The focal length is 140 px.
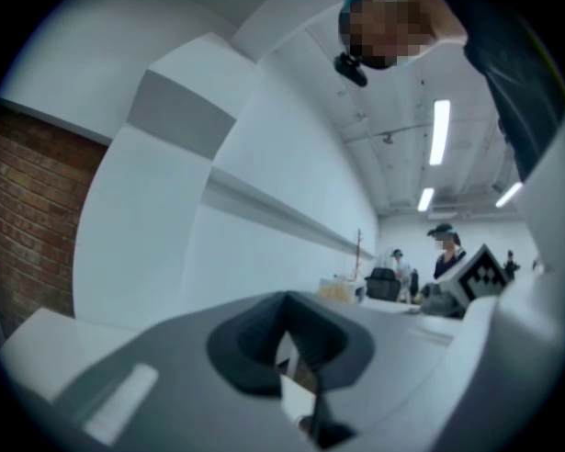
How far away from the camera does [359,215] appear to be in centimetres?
232.4

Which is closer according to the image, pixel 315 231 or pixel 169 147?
pixel 169 147

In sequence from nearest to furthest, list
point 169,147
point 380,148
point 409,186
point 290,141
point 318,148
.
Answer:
point 169,147, point 290,141, point 318,148, point 380,148, point 409,186

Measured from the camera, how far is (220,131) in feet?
1.44

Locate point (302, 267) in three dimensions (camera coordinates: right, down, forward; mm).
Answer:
(182, 380, 1219)

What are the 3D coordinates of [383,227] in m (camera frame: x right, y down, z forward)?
(3.744, 0.068, 4.466)

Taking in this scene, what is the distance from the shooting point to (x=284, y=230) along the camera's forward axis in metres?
1.06

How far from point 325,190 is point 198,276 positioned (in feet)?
4.07

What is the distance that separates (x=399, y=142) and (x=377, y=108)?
903mm

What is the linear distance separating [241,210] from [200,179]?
1.099ft

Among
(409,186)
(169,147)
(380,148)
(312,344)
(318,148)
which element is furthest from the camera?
(409,186)

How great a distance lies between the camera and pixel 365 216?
2.69m

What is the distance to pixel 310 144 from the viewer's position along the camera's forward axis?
3.744 ft

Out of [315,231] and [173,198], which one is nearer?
[173,198]

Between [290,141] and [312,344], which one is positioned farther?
[290,141]

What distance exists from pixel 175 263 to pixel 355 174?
9.377ft

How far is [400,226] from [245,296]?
558.2 centimetres

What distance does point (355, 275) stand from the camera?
1.82 m

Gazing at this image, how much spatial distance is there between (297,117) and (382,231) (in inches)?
199.79

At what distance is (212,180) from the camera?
2.177 ft

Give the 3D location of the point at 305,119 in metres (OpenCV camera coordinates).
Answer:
(0.219, -1.020, 1.121)

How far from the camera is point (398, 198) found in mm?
3500

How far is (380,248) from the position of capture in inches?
169.26
